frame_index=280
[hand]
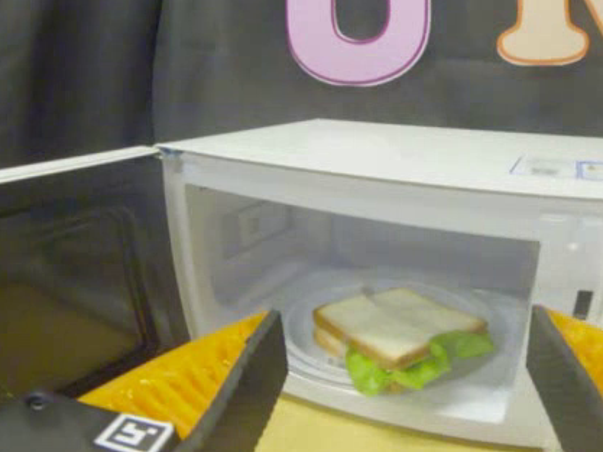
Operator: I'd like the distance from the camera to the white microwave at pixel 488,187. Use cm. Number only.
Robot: 23.2
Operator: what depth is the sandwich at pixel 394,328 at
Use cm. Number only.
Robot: 38.0
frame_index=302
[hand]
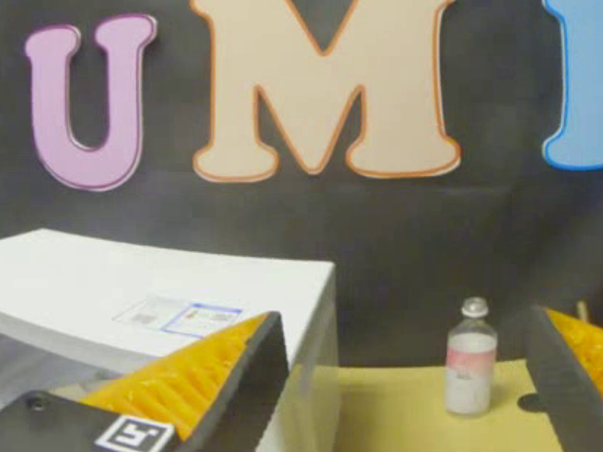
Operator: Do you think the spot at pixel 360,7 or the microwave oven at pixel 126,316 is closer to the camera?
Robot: microwave oven at pixel 126,316
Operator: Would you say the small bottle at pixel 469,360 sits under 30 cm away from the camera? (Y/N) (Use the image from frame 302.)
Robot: N.
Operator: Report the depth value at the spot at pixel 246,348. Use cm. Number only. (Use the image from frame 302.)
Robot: 13.8
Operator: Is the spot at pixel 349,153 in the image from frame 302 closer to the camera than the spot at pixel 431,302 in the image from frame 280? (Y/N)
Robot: N.
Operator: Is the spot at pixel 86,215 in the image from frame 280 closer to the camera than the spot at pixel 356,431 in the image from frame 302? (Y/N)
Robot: Y.
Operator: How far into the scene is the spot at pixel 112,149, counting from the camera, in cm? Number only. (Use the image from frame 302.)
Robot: 67.7
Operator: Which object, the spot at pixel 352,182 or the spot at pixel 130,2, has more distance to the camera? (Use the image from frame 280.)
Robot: spot at pixel 130,2
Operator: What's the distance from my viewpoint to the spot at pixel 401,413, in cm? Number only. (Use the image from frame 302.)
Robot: 55.1
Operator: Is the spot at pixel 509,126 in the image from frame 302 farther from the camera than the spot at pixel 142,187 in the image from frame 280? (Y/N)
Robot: Y.
